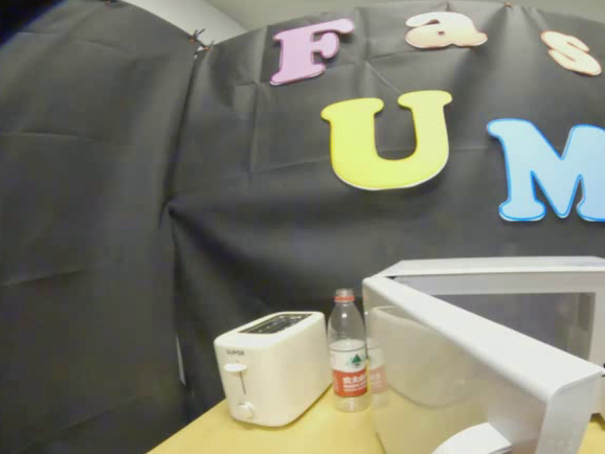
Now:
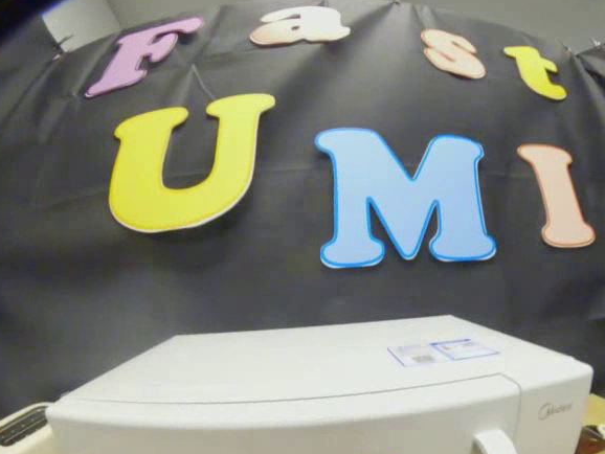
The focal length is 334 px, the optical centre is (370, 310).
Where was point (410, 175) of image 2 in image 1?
[560, 155]
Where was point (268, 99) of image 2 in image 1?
[446, 95]
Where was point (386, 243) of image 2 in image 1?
[546, 204]
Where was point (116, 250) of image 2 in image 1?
[337, 204]
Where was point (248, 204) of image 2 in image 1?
[445, 172]
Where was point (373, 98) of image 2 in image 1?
[520, 94]
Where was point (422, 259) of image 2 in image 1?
[572, 218]
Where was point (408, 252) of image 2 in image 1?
[562, 212]
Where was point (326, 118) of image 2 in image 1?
[488, 109]
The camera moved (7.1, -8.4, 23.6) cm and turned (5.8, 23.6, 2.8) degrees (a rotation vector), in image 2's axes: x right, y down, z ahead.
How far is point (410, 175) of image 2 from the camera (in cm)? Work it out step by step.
Match in image 1: (560, 155)
Lens distortion: too large to triangulate
Depth ≈ 61.8 cm
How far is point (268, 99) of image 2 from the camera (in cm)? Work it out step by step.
Match in image 1: (446, 95)
Lens distortion: too large to triangulate
Depth ≈ 54.6 cm
